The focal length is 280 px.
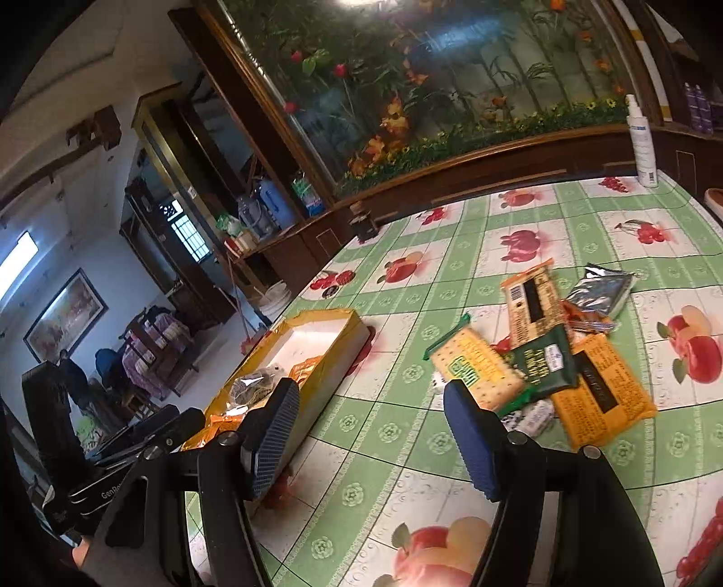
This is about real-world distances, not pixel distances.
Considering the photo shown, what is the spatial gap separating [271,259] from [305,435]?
5.589ft

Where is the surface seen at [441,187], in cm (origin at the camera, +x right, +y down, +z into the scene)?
(33.8, -57.7, 117.2)

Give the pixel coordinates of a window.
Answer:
(18, 264)

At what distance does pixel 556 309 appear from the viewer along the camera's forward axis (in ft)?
0.662

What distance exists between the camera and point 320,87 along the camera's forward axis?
3.497 ft

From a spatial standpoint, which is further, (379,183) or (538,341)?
(379,183)

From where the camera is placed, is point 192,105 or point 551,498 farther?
point 192,105

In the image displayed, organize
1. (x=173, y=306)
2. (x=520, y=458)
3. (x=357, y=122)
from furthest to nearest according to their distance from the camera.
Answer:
(x=173, y=306)
(x=357, y=122)
(x=520, y=458)

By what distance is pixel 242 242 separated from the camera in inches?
74.91

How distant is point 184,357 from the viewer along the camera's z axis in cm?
293.4

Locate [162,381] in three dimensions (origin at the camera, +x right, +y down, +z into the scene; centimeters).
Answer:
(-242.2, 82.0, 253.0)

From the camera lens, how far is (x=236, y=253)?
6.496 ft

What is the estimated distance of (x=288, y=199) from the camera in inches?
62.14

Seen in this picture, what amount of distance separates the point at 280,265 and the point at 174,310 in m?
3.314

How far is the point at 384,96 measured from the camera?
3.306ft

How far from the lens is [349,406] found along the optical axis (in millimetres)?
290

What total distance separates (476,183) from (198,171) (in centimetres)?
206.4

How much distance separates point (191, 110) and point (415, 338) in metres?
2.701
